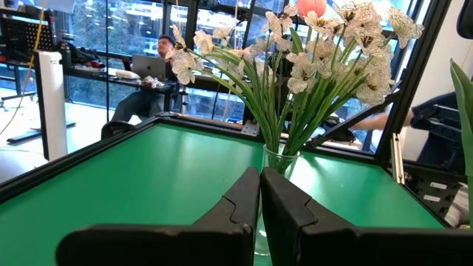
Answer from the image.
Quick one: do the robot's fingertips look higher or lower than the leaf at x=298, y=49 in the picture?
lower
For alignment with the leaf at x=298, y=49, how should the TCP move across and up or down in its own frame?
right 5.3 centimetres, up 5.5 centimetres
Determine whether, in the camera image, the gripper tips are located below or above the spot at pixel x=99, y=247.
above
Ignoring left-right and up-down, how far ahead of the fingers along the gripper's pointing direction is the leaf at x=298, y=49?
approx. 17.4 centimetres
